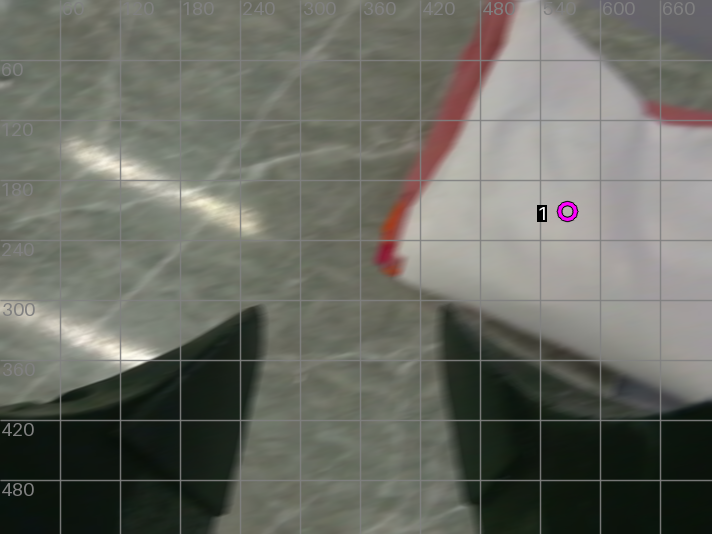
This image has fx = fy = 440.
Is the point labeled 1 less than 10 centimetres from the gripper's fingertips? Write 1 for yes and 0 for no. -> 0
